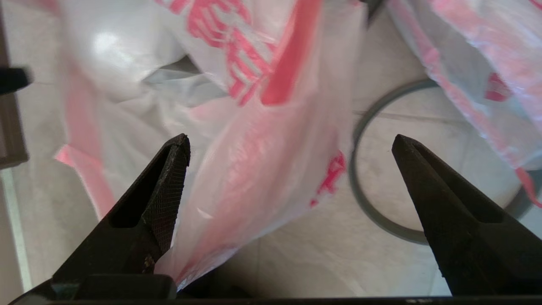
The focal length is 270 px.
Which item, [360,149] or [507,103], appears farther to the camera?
[360,149]

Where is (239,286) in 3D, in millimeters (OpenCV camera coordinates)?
(-73, 284, 587)

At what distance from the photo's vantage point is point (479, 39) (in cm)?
22.1

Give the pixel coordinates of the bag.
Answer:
(254, 161)

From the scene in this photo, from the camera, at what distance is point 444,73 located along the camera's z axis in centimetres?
32.4

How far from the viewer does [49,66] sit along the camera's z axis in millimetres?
552

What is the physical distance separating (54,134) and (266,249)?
52.3cm

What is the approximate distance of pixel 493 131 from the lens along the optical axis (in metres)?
0.29

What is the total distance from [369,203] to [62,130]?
64.2 cm

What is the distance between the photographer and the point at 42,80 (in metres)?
0.57

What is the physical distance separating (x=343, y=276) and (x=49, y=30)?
2.431ft

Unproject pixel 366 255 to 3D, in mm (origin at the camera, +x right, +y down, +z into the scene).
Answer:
(166, 180, 485)

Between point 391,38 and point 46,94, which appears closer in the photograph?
point 391,38

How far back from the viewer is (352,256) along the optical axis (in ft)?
1.62

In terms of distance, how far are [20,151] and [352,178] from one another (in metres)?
0.76

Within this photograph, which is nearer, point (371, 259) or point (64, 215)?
point (371, 259)

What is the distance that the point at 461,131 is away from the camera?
395mm

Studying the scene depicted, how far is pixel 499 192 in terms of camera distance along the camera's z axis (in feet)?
1.30

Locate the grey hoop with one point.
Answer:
(360, 199)
